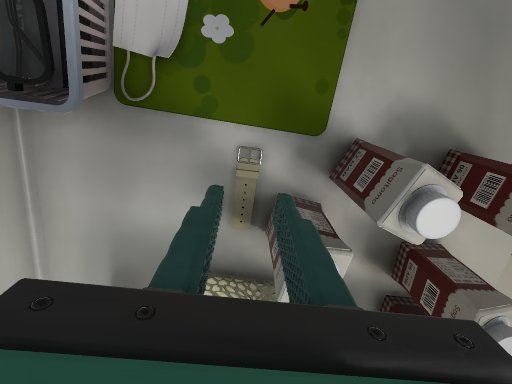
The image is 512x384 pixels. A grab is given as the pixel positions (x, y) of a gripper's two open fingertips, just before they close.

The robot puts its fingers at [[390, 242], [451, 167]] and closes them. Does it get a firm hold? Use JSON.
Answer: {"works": true}

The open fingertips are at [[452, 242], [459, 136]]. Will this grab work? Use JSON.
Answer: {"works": false, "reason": "slips"}

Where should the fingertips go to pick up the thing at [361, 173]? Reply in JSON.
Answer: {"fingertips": [[409, 146], [412, 249]]}

